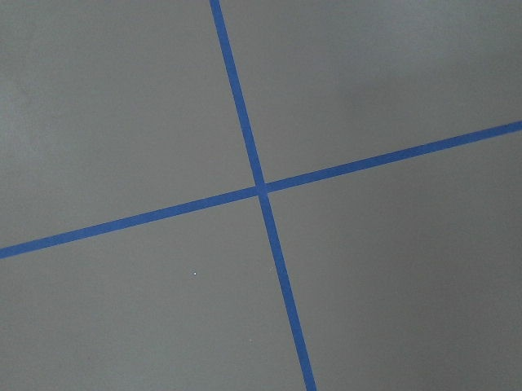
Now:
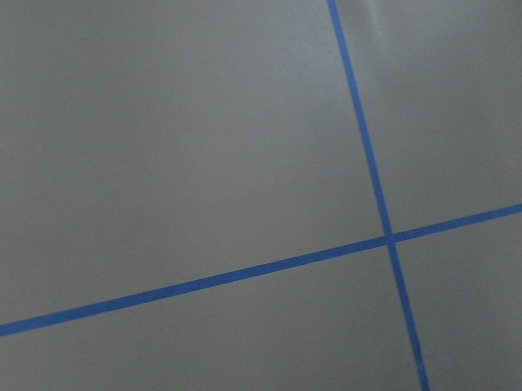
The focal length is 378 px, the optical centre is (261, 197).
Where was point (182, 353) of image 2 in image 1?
[411, 207]
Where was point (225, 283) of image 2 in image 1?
[448, 144]
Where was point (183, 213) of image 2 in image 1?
[405, 79]
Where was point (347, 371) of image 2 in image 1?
out of view
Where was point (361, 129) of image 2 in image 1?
out of view
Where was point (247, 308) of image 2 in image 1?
[470, 167]
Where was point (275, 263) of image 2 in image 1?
[495, 125]
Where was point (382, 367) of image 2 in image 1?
out of view
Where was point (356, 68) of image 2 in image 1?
out of view
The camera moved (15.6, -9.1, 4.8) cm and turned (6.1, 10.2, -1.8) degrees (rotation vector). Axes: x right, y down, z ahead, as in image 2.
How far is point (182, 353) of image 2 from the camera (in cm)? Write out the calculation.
In image 1: (411, 207)
Lens distortion: small
Without the rotation = (411, 207) rotated by (-6.1, -10.2, 1.8) degrees = (337, 250)
Parallax in x = 337 - 182 = 155 px
Pixels from centre = 337 - 261 = 76 px
Depth = (focal length * move right - pixels from centre * move ahead) / parallax = (378 * 15.6 - 76 * 4.8) / 155 = (5896.8 - 364.8) / 155 = 5532 / 155 = 35.7 cm
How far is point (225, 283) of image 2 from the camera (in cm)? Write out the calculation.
In image 1: (448, 144)
Lens distortion: small
Without the rotation = (448, 144) rotated by (-6.1, -10.2, 1.8) degrees = (370, 191)
Parallax in x = 370 - 225 = 145 px
Pixels from centre = 370 - 261 = 109 px
Depth = (focal length * move right - pixels from centre * move ahead) / parallax = (378 * 15.6 - 109 * 4.8) / 145 = (5896.8 - 523.2) / 145 = 5373.6 / 145 = 37.1 cm
